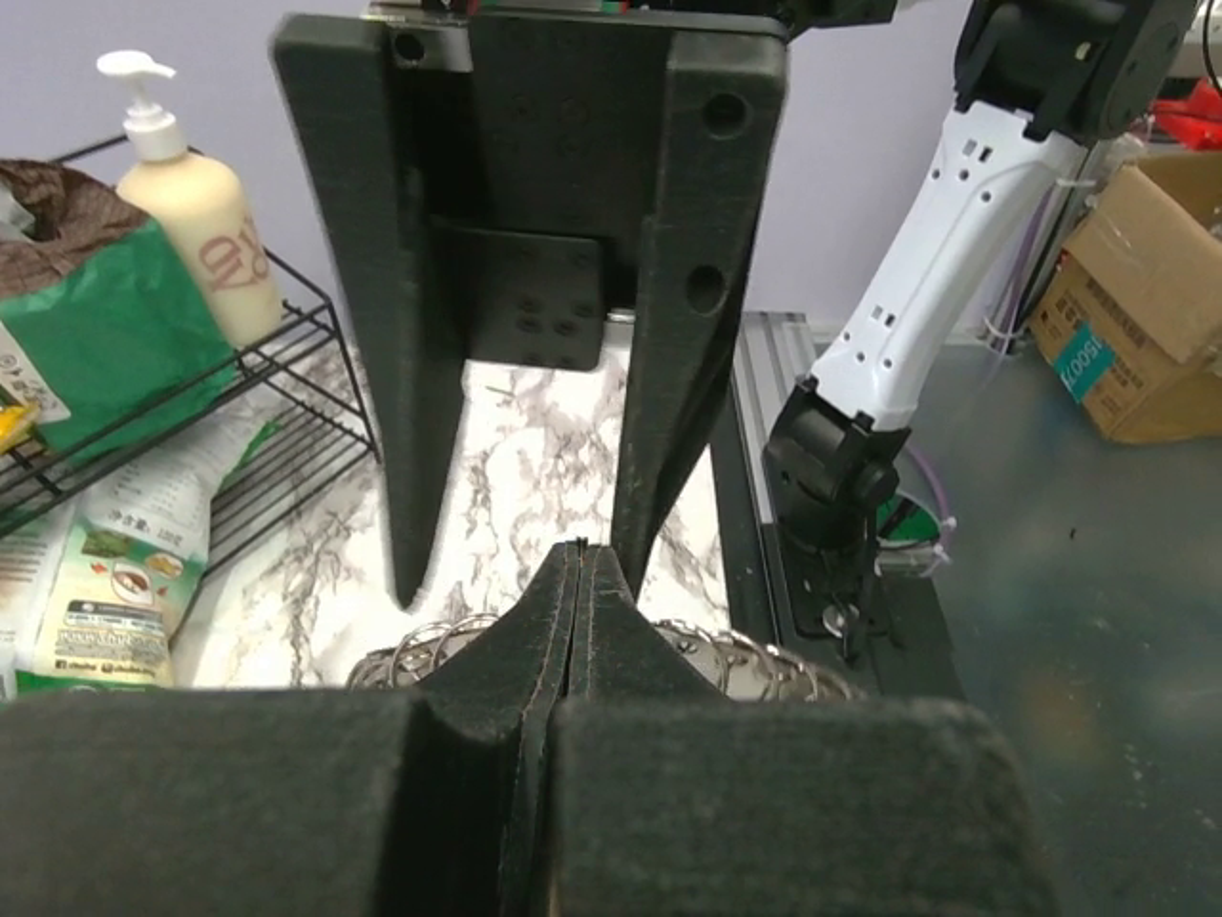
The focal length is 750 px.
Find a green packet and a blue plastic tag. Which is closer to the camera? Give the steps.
Green packet: pixel (134, 562), depth ≈ 48.9 cm
Blue plastic tag: pixel (1089, 358), depth ≈ 71.0 cm
Compare the depths: 48.9 < 71.0
Answer: green packet
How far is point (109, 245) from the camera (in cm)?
43.0
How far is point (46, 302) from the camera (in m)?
0.400
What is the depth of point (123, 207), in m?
0.454
